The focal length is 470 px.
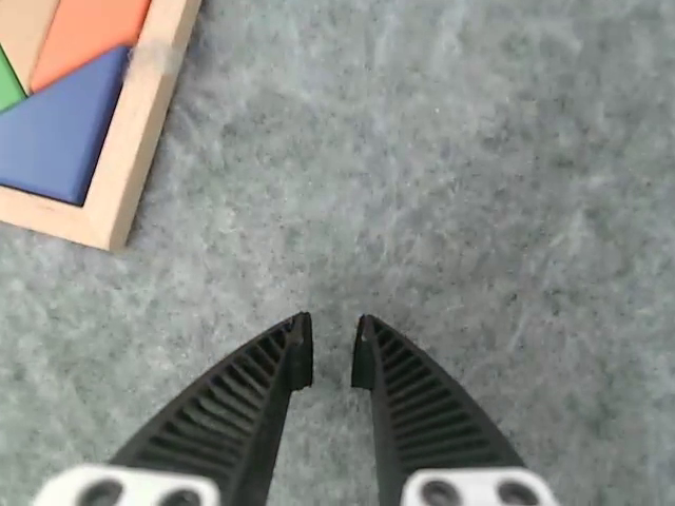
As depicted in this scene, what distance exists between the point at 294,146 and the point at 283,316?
5.1 centimetres

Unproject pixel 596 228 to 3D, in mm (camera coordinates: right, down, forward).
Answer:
(71, -7, 137)

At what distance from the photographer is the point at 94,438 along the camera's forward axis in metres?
0.138

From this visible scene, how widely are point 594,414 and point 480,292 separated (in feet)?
0.147

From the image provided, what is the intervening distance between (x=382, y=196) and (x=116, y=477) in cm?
9.6

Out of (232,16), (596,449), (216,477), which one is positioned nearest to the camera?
(216,477)

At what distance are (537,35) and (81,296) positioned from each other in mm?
158

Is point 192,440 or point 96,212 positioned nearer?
point 192,440

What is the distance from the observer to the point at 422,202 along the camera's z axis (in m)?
0.140

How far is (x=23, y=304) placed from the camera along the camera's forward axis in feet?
0.471

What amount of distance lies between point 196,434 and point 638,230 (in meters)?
0.128

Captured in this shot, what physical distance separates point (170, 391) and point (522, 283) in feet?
0.349

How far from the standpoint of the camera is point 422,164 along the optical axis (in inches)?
5.55

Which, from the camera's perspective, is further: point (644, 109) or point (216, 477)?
point (644, 109)

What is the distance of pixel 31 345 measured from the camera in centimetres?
14.2

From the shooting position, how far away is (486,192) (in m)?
0.139

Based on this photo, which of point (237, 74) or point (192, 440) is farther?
point (237, 74)

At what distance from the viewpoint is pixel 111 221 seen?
136mm

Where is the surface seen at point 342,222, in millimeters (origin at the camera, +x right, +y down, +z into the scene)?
(-2, -9, 140)

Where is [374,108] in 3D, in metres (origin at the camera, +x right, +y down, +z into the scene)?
(0.008, -0.044, 0.144)

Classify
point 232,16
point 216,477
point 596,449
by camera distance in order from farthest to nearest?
point 232,16 → point 596,449 → point 216,477

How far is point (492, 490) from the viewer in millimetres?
73

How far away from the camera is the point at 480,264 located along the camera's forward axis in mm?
137
